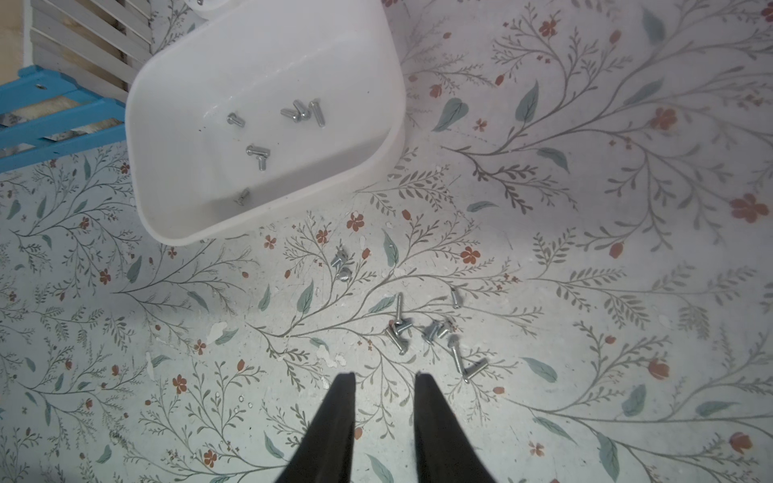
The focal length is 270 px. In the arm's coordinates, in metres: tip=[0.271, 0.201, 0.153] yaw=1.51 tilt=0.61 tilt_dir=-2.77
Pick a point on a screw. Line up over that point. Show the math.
Screw: at (395, 339)
Going straight down, the gripper lands at: (431, 315)
Offset right in the image ≈ -0.030 m
Offset up in the image ≈ -0.020 m
Image right, in the arm's axes = (cos(yaw), sin(yaw)) = (cos(1.51), sin(1.51)) = (0.061, 0.998)
Image up, in the arm's axes = (-sin(yaw), cos(yaw)) = (-0.998, 0.061)
Move = offset right · image right + offset up · image up = -0.030 · (0.061, 0.998) + (-0.020) · (-0.998, 0.061) = (0.018, -0.031) m
Goal = tip + move = (0.271, 0.201) + (0.018, -0.031) = (0.289, 0.170) m
Distance to move = √(0.018² + (-0.031)²) = 0.036 m
Lined up already (within 0.02 m)? 0.036 ≥ 0.02, so no
